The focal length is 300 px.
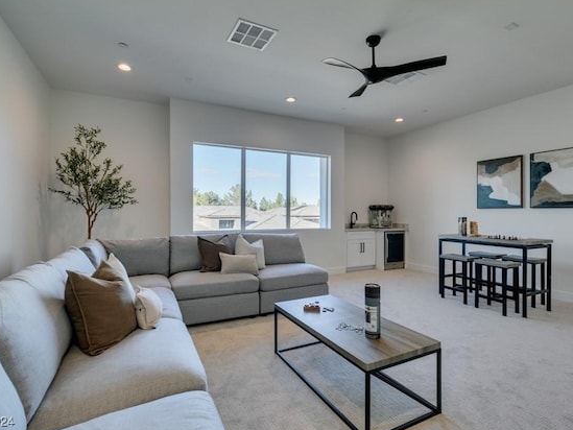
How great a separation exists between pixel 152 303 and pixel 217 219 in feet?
10.1

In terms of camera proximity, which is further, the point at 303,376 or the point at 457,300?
the point at 457,300

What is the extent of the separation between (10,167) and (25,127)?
61cm

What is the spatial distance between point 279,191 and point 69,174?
312 cm

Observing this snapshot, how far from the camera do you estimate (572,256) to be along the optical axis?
3867mm

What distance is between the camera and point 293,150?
211 inches

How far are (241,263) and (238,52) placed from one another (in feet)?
7.55

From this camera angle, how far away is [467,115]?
5.10m

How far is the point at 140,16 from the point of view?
8.39ft

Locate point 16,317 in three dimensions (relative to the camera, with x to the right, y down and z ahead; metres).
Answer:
(-1.03, 0.39, 1.15)

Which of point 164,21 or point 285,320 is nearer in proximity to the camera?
point 164,21

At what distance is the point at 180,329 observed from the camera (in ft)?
6.34

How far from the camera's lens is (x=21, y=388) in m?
1.06

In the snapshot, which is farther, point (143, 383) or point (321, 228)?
point (321, 228)

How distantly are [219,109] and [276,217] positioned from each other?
2040 millimetres

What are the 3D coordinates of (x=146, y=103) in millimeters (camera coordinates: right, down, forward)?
(-2215, -1764, 4725)

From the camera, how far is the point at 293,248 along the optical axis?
417 centimetres

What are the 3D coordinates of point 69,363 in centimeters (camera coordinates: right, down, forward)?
(-103, 71, 144)

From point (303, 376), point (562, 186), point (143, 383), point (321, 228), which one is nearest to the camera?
point (143, 383)

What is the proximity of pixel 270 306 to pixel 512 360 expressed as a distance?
7.36ft

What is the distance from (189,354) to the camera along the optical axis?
1577 millimetres

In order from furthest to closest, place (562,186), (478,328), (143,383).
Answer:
(562,186) → (478,328) → (143,383)

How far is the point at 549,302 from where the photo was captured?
3502 millimetres
